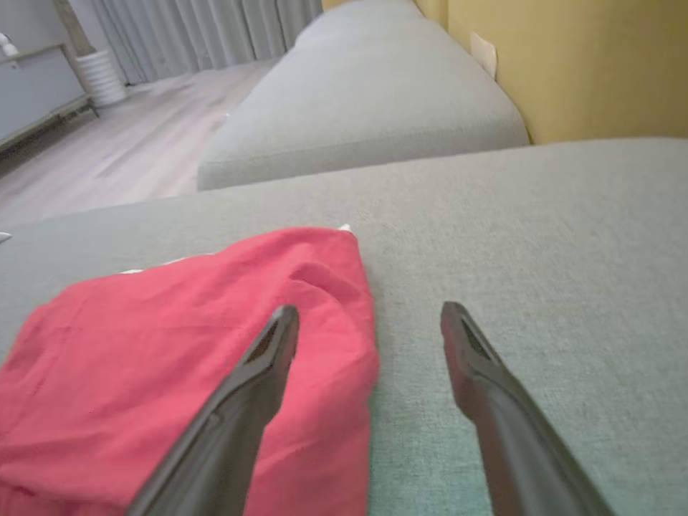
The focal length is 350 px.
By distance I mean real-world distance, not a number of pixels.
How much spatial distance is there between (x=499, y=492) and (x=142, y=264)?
11.63 inches

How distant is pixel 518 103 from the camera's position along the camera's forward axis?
616 millimetres

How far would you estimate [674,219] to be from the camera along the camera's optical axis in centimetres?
22.6

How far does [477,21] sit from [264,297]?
1.00 meters

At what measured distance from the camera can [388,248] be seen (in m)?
0.25

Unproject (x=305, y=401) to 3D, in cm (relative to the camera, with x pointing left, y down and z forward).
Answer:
(1.4, 5.3, 12.7)

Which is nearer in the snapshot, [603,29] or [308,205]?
[308,205]

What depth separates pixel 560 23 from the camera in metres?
0.46

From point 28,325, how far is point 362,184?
0.849 ft

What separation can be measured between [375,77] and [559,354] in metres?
0.67

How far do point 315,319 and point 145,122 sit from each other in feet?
8.85

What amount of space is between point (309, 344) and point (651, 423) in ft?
0.49

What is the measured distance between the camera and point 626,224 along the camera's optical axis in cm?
22.8

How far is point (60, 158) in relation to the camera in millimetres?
2083

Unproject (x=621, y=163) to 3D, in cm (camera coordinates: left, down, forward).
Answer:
(-24.1, -8.3, 29.5)

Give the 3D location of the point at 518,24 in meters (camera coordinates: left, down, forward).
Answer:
(-0.300, -0.401, 0.610)

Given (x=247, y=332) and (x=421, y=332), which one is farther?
(x=421, y=332)

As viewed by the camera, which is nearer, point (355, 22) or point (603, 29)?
point (603, 29)

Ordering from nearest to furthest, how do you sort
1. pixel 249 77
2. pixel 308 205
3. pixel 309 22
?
pixel 308 205
pixel 249 77
pixel 309 22

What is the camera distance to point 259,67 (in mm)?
3168

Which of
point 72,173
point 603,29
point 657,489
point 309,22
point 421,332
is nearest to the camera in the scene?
point 657,489

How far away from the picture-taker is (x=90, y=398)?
0.466ft

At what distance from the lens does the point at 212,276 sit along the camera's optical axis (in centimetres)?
18.3
